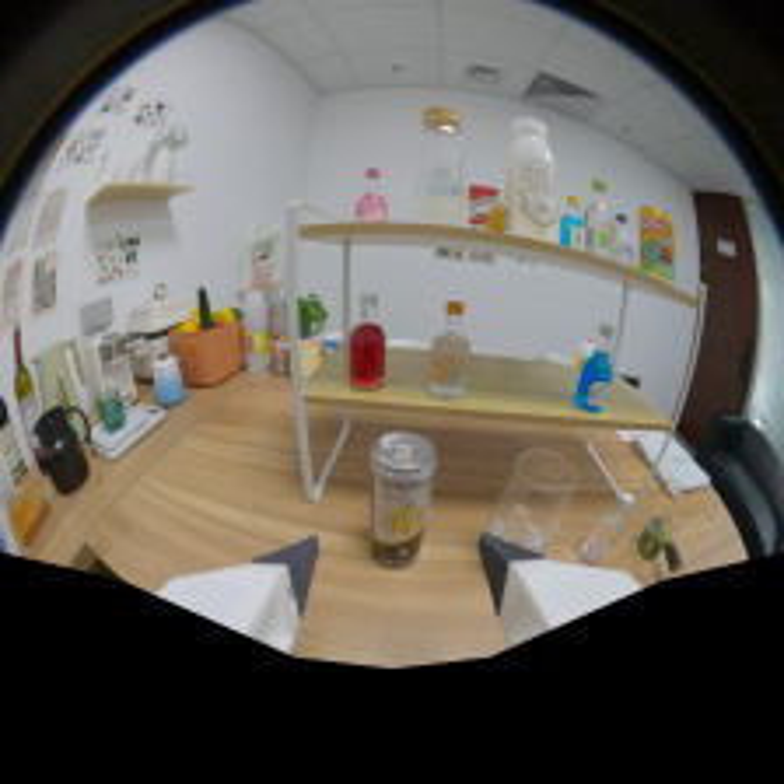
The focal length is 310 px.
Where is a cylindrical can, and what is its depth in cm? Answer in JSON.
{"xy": [400, 498], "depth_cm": 23.9}
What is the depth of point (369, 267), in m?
1.970
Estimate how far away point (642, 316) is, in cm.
179.2
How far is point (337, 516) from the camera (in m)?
0.358
